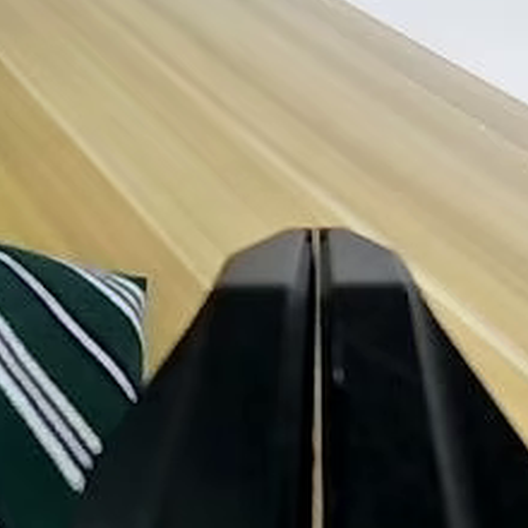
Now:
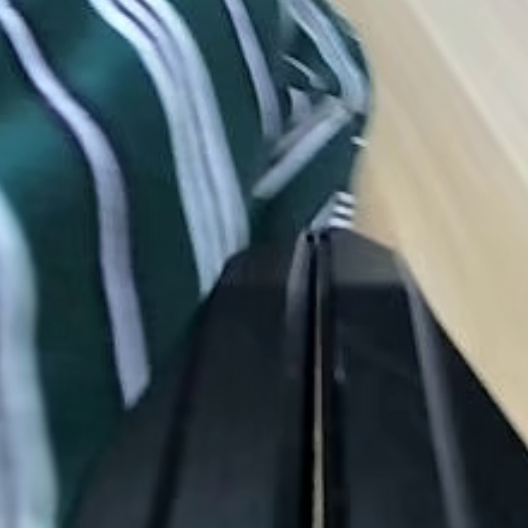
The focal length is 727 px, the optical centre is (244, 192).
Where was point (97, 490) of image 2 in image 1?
on the gripper
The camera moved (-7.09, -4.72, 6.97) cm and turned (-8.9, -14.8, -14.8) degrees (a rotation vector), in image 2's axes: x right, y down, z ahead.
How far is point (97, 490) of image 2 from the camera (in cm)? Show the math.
Match in image 1: it moves with the camera, so can't triangulate
Depth by eye ≈ 6.1 cm
